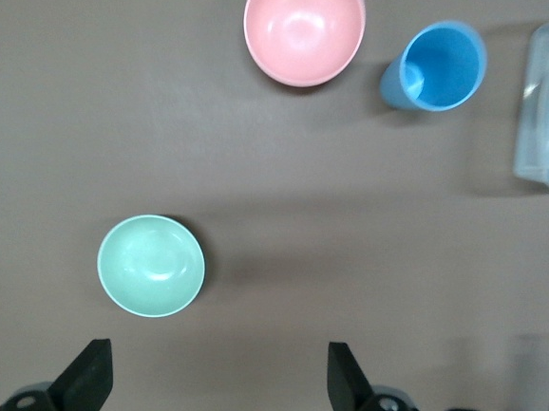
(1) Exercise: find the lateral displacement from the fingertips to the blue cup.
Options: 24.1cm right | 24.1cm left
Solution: 24.1cm right
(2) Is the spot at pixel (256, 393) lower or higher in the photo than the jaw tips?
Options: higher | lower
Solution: lower
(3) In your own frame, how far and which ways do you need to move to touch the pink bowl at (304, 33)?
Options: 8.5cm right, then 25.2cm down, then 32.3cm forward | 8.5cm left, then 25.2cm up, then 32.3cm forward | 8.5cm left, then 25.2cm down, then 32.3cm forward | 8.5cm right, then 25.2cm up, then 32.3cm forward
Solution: 8.5cm right, then 25.2cm up, then 32.3cm forward
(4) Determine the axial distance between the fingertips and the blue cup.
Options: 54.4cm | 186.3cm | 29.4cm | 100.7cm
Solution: 29.4cm
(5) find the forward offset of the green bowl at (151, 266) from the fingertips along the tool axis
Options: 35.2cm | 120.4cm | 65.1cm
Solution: 35.2cm
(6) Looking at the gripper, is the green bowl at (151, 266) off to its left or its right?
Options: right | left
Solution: left
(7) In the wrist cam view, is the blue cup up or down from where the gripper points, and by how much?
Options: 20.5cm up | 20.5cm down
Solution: 20.5cm up
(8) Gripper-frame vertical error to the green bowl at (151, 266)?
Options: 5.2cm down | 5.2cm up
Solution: 5.2cm down
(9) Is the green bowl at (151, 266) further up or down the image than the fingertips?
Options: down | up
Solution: up
